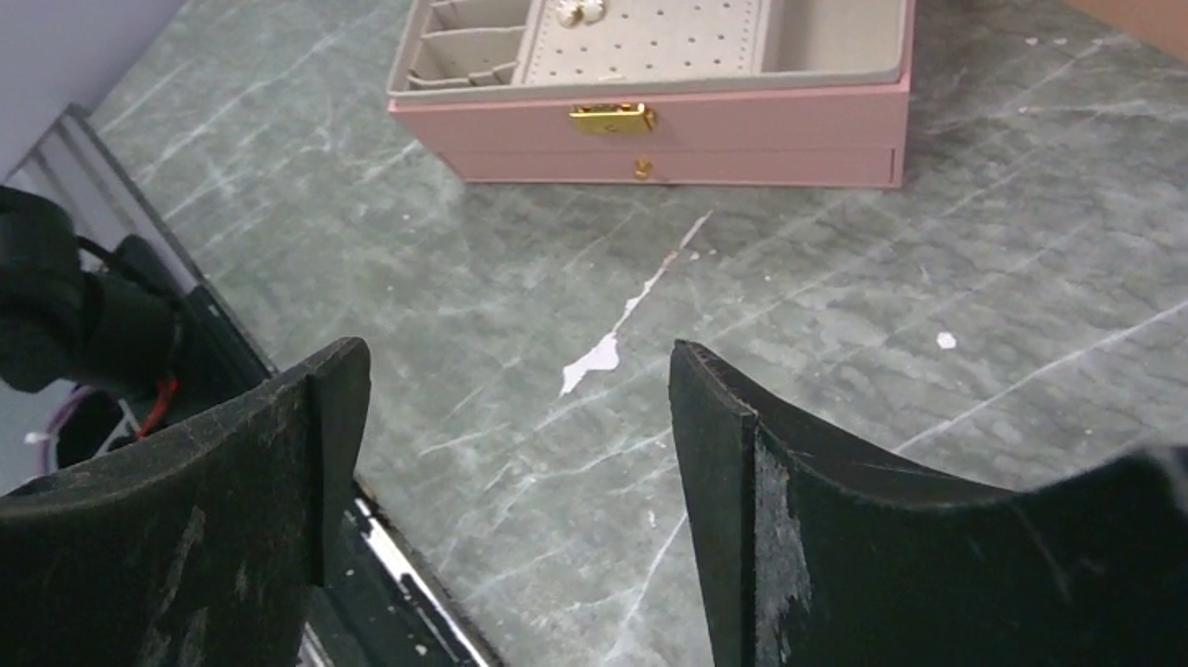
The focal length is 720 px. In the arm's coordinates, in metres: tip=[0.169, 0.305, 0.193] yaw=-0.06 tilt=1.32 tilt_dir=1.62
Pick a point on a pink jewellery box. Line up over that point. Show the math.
Pink jewellery box: at (661, 25)
Going straight down, the gripper lands at: (699, 478)
Error right in the picture ~ 0.015 m (measured in the arm's xy plane; from this camera angle, the point appears left of the landing spot)
Error up in the picture ~ 0.177 m
Picture right, in the arm's axes = (cos(yaw), sin(yaw)) = (cos(-0.06), sin(-0.06)) = (0.998, -0.060)
Picture up, in the arm's axes = (-sin(yaw), cos(yaw)) = (0.060, 0.998)
Move = error right * picture right + error up * picture up = 0.015 * (0.998, -0.060) + 0.177 * (0.060, 0.998) = (0.026, 0.176) m
Goal = tip + move = (0.169, 0.305) + (0.026, 0.176) = (0.195, 0.481) m
Distance to move = sqrt(0.026**2 + 0.176**2) = 0.178 m
Lined up before the move (within 0.02 m)? 0.178 >= 0.02, so no
